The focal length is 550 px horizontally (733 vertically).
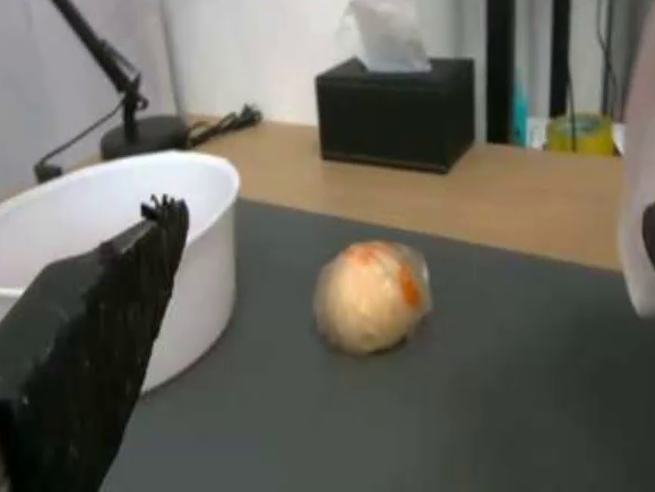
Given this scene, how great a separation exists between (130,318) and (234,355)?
0.392 meters

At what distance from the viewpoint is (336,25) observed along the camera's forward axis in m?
0.896

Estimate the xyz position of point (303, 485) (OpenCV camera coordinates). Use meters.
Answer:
(-0.015, 0.119, 0.370)

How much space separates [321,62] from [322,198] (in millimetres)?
283

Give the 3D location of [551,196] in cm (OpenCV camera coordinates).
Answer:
(26.8, -4.4, 63.8)

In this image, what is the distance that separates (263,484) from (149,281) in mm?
289

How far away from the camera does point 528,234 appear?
0.576m

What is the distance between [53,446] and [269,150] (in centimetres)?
82.8

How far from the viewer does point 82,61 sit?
121.3 cm

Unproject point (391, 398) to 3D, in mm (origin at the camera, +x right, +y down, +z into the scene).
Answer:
(49, 86, 417)

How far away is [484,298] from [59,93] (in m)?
1.108

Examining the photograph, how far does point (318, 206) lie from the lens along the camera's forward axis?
0.705 meters

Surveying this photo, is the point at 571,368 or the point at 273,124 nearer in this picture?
the point at 571,368

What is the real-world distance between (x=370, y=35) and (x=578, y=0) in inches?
48.15

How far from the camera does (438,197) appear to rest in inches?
26.69

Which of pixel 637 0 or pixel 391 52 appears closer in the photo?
pixel 391 52

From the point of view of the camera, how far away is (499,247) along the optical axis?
1.845 ft

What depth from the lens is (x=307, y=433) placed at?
15.91 inches

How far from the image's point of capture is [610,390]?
388mm

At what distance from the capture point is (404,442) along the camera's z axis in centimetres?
38.2

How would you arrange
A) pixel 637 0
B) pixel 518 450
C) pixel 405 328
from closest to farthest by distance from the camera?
pixel 518 450, pixel 405 328, pixel 637 0

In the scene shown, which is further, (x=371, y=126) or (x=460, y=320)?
(x=371, y=126)

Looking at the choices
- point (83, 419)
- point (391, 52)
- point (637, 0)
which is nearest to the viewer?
point (83, 419)
